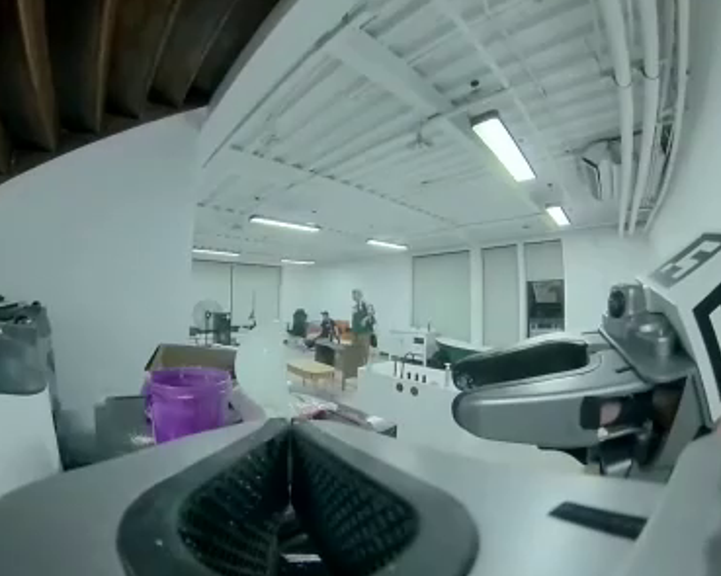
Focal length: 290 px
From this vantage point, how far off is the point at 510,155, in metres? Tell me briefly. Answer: The z-distance from the camera to the point at 510,155 is 2.102 metres.
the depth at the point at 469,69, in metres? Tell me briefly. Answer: The range from the camera to the point at 469,69 is 1.673 metres.
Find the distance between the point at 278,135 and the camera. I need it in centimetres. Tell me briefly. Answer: Along the camera's viewing axis, the point at 278,135 is 235.8 centimetres out.
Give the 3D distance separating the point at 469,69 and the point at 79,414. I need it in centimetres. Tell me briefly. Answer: Taking depth into account, the point at 469,69 and the point at 79,414 are 323.2 centimetres apart.
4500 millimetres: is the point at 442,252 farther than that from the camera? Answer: Yes
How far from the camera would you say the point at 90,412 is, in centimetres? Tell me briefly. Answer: Relative to the camera, the point at 90,412 sits at a depth of 120.1 centimetres.
